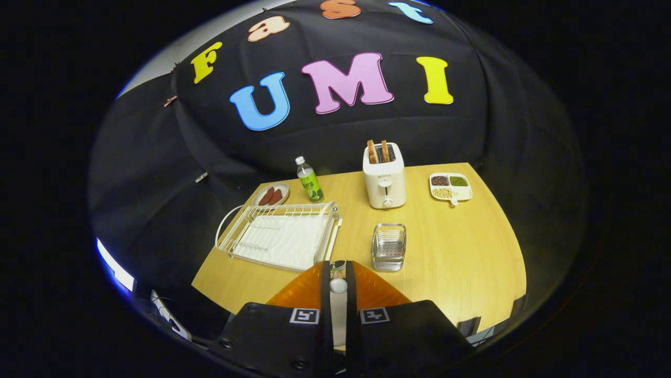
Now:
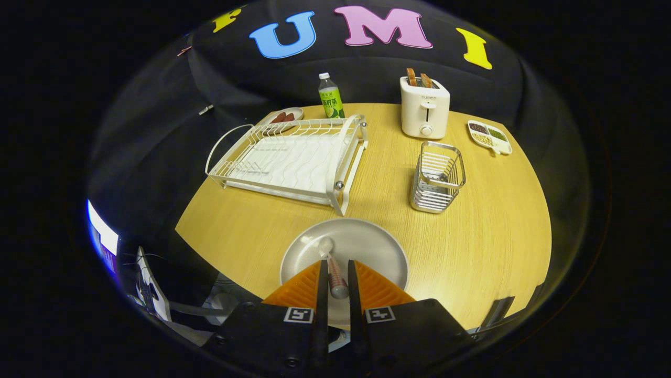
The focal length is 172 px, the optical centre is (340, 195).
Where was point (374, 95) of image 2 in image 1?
[347, 163]
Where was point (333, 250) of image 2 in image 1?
hidden
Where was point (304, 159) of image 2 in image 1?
[294, 237]
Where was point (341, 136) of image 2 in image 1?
[315, 232]
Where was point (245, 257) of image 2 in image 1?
hidden
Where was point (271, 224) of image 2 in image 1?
[276, 290]
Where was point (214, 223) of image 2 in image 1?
[229, 287]
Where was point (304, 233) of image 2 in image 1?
hidden
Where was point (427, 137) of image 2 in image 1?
[390, 207]
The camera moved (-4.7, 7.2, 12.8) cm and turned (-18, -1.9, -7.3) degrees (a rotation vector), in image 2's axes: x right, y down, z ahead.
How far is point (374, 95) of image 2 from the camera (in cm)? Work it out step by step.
Same point in image 1: (347, 163)
Lens distortion: too large to triangulate
Depth by eye ≈ 62.4 cm
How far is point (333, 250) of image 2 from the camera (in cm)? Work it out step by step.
Same point in image 1: hidden, so can't triangulate
Depth by eye ≈ 26.5 cm
